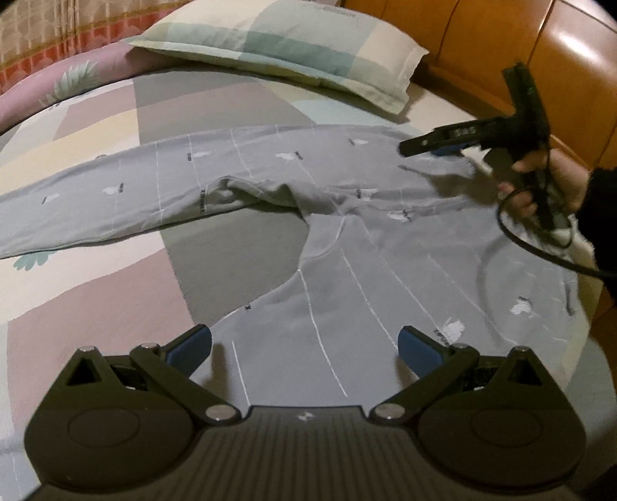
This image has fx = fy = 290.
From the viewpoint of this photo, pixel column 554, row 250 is 0.259 m away.
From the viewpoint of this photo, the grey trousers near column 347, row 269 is 0.209 m away.
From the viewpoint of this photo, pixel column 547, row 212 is 0.242 m away.
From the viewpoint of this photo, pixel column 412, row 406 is 0.061 m away.
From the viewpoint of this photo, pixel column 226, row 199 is 0.236 m away.
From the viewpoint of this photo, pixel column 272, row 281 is 0.201 m away.
